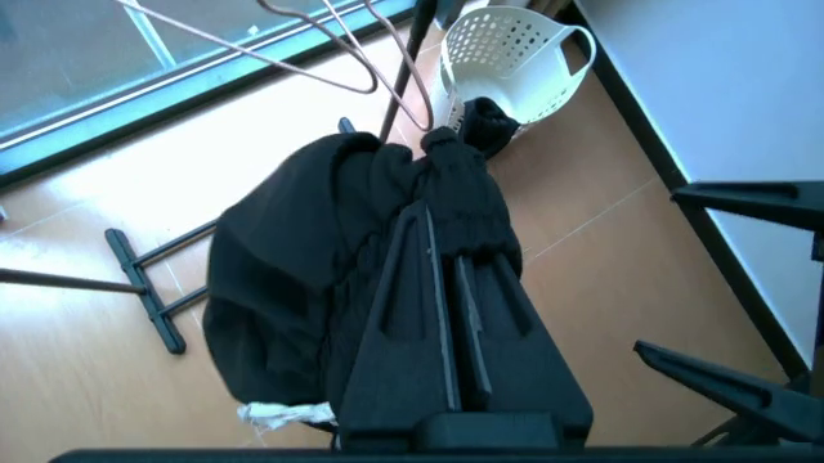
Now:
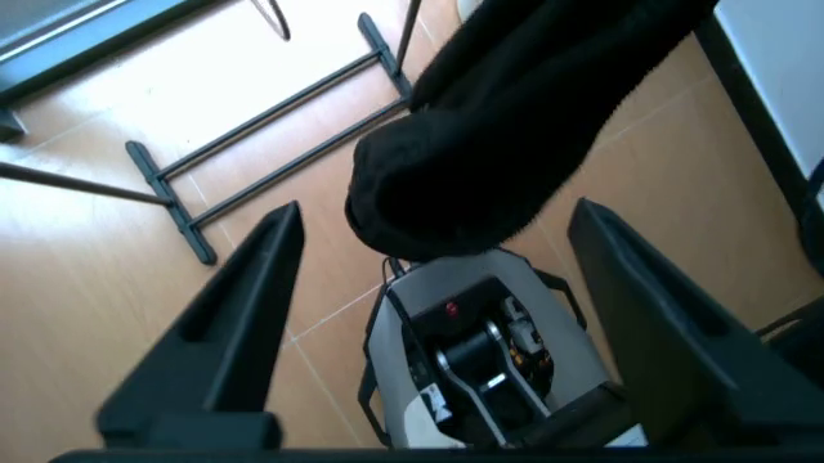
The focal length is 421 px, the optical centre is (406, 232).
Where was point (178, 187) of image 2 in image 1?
[153, 274]
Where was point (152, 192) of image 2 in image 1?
[126, 280]
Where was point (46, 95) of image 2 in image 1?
[34, 183]
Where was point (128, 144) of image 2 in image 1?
[107, 232]
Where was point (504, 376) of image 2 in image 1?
out of view
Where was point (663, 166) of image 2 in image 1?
[620, 260]
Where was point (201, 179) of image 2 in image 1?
[177, 267]
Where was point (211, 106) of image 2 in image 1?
[195, 197]
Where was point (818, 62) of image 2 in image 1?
[741, 174]
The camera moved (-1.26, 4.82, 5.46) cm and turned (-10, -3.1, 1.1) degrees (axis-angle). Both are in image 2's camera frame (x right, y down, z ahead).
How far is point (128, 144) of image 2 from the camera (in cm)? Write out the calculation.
Same point in image 1: (107, 232)
Lens distortion: small
Corrected for the turn = (107, 232) rotated by (10, 3.1, -1.1) degrees = (136, 165)
Parallax in y = 165 − 144 = 21 px
Pixels from centre = 165 − 232 = -67 px
Depth = (focal length × move down − pixels from centre × move ahead) ÷ parallax = (421 × 4.82 − (-67) × 5.46) ÷ 21 = (2029.22 − (-365.82)) ÷ 21 = 2395.04 ÷ 21 = 114.0 cm
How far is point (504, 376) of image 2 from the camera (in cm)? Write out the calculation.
Same point in image 1: out of view, so can't triangulate
Estimated depth ≈ 99.6 cm
